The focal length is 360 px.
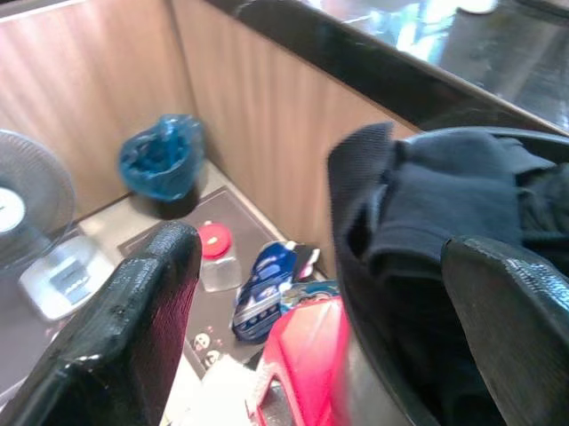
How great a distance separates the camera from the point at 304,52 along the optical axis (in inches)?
23.73

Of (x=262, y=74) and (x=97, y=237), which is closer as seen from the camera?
(x=262, y=74)

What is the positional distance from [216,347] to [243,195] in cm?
47.8

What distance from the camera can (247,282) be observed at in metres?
0.917

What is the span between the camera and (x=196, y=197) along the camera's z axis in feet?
3.714

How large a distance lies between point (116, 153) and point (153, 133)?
0.433 ft

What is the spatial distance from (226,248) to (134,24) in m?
0.607

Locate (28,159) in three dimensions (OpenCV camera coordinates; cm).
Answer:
(-59.5, -12.5, 80.3)

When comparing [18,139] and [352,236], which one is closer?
[352,236]

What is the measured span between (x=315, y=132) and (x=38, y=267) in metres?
0.866

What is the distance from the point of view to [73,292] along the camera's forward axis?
97.2cm

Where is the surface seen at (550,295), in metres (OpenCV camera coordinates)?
(0.048, 0.015, 0.066)

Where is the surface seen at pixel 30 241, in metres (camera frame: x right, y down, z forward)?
(-0.656, 0.071, 0.892)

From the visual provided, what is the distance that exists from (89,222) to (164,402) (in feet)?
3.968

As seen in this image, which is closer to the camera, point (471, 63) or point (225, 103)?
point (471, 63)

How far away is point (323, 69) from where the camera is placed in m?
0.588

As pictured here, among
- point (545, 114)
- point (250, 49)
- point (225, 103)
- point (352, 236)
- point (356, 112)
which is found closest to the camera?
point (352, 236)

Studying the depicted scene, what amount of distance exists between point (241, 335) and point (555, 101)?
78.5 centimetres

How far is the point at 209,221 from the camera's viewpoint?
3.673 feet

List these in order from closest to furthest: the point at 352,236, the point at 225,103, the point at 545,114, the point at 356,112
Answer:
the point at 352,236 → the point at 545,114 → the point at 356,112 → the point at 225,103

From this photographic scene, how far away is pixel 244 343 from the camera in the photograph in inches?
36.50

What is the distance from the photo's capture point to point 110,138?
3.326ft

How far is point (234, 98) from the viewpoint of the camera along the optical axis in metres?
0.897
